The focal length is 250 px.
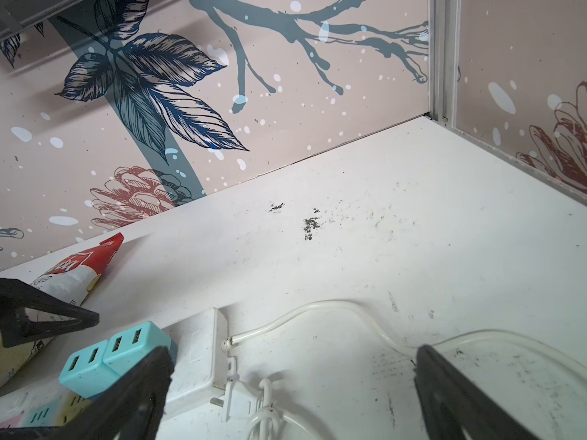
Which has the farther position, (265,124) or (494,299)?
(265,124)

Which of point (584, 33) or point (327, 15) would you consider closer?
point (584, 33)

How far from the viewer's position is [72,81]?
1.553 feet

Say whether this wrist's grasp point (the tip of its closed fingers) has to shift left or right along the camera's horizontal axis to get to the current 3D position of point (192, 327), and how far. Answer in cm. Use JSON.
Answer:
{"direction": "left", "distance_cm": 10.6}

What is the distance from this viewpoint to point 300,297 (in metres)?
0.29

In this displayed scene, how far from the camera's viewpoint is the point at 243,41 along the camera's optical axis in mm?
463

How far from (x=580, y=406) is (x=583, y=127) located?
0.30m

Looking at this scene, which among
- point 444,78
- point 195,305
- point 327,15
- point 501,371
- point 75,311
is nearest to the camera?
point 501,371

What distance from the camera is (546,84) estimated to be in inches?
12.32

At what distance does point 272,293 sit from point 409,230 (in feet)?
0.60

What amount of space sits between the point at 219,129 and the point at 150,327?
42.9 centimetres

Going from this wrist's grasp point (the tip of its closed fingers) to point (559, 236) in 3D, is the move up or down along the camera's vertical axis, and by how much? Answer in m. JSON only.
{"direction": "up", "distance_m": 0.034}

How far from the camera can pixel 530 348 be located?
0.19 m

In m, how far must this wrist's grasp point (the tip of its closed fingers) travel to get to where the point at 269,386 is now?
0.14

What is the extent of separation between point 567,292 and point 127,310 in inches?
19.90

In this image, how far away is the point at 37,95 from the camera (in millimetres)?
480

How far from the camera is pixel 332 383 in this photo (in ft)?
0.70

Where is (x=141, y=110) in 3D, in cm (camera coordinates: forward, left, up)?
(51.3, 31.9, 21.5)

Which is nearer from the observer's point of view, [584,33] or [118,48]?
[584,33]

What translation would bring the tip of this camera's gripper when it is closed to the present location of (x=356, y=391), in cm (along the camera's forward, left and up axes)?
(10.8, -5.3, -8.1)

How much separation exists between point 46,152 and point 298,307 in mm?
649

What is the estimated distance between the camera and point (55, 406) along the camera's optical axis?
0.25 metres

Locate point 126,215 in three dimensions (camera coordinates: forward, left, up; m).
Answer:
(0.632, 0.430, 0.013)

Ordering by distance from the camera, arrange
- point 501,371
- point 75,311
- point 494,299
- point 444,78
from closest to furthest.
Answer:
point 501,371, point 494,299, point 75,311, point 444,78

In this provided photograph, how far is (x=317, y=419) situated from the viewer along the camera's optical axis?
0.648 ft

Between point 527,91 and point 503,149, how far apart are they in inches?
4.04

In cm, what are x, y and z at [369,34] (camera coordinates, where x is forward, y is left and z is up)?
(47.0, -14.7, 33.4)
